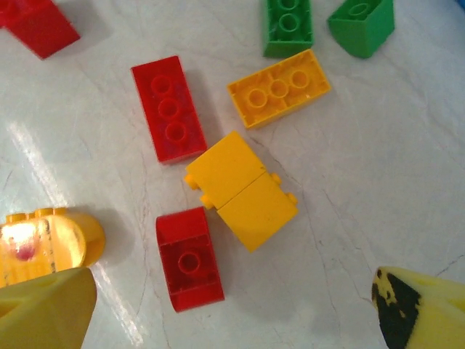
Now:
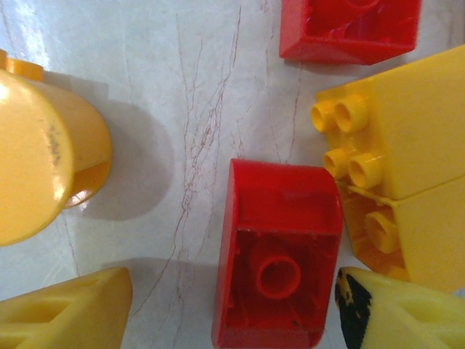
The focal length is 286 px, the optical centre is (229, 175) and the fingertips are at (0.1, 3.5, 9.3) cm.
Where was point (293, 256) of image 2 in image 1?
[193, 251]
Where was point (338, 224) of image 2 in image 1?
[205, 228]
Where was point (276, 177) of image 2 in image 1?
[175, 218]
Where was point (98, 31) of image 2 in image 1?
[84, 183]
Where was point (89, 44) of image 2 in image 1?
[81, 190]
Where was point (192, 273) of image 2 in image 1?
[159, 281]
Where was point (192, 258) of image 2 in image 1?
[157, 273]
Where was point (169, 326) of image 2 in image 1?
[157, 314]
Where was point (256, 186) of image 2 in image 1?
[166, 225]
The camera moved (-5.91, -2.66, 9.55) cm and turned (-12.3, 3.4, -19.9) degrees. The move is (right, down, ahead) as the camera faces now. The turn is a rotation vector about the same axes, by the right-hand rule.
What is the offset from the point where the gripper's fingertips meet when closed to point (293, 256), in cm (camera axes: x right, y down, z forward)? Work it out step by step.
In image 1: (193, 251)
Lens distortion: small
With the camera's turn undone = (193, 251) rotated by (12.3, -3.4, 19.9) degrees = (164, 170)
Disparity in x = 164 − 293 = -129 px
Pixels from centre = 164 − 229 = -65 px
Depth = (focal length × move right − pixels from centre × move ahead) ÷ disparity = (286 × (-5.91) − (-65) × 9.55) ÷ (-129) = (-1690.26 − (-620.75)) ÷ (-129) = -1069.51 ÷ (-129) = 8.3 cm
Right of the camera = (x − centre x) × depth ÷ focal length = (293 − 229) × 8.3 ÷ 286 = 1.9 cm
Down from the camera = (y − centre y) × depth ÷ focal length = (256 − 175) × 8.3 ÷ 286 = 2.4 cm
Offset = (right, down, depth) − fingertips = (1.9, 2.4, 8.3) − (0.1, 3.5, 9.3) = (1.8, -1.1, -1.0) cm
Is that point where the fingertips would close? maybe
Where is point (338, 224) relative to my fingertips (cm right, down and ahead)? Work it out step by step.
In image 1: (205, 228)
Lens distortion: small
With the camera's turn undone = (205, 228) rotated by (12.3, -3.4, 19.9) degrees = (182, 153)
Disparity in x = 182 − 338 = -156 px
Pixels from centre = 182 − 229 = -47 px
Depth = (focal length × move right − pixels from centre × move ahead) ÷ disparity = (286 × (-5.91) − (-47) × 9.55) ÷ (-156) = (-1690.26 − (-448.85)) ÷ (-156) = -1241.41 ÷ (-156) = 8.0 cm
Right of the camera = (x − centre x) × depth ÷ focal length = (338 − 229) × 8.0 ÷ 286 = 3.0 cm
Down from the camera = (y − centre y) × depth ÷ focal length = (224 − 175) × 8.0 ÷ 286 = 1.4 cm
Offset = (right, down, depth) − fingertips = (3.0, 1.4, 8.0) − (0.1, 3.5, 9.3) = (2.9, -2.1, -1.3) cm
Is that point where the fingertips would close? no
